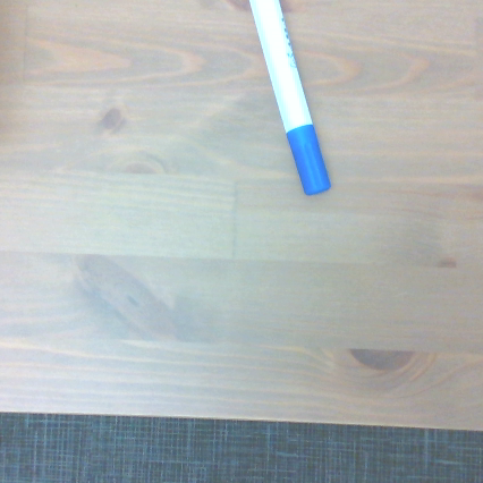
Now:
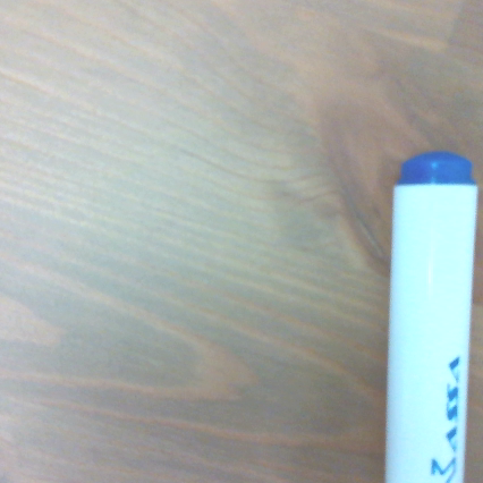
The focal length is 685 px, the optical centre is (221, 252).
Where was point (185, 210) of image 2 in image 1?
[164, 6]
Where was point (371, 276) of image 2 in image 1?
[238, 12]
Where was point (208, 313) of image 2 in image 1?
[182, 41]
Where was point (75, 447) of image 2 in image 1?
[146, 102]
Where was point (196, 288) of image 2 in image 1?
[175, 33]
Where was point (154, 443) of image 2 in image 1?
[175, 93]
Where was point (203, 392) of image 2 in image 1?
[188, 70]
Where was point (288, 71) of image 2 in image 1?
out of view
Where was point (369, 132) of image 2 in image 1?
out of view
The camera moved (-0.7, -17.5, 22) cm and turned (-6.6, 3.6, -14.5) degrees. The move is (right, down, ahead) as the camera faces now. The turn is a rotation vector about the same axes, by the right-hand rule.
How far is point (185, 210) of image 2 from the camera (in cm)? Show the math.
Match in image 1: (164, 6)
Lens distortion: small
With the camera's turn undone = (164, 6) rotated by (6.6, -3.6, 14.5) degrees = (194, -100)
Parallax in y = -100 - 210 = -310 px
Pixels from centre = -100 - 252 = -352 px
Depth = (focal length * move down - pixels from centre * move ahead) / parallax = (685 * (-17.5) - (-352) * 22) / (-310) = (-11987.5 - (-7744)) / (-310) = -4243.5 / (-310) = 13.7 cm
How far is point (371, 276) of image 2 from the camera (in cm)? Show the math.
Match in image 1: (238, 12)
Lens distortion: small
With the camera's turn undone = (238, 12) rotated by (6.6, -3.6, 14.5) degrees = (268, -72)
Parallax in y = -72 - 276 = -348 px
Pixels from centre = -72 - 252 = -324 px
Depth = (focal length * move down - pixels from centre * move ahead) / parallax = (685 * (-17.5) - (-324) * 22) / (-348) = (-11987.5 - (-7128)) / (-348) = -4859.5 / (-348) = 14.0 cm
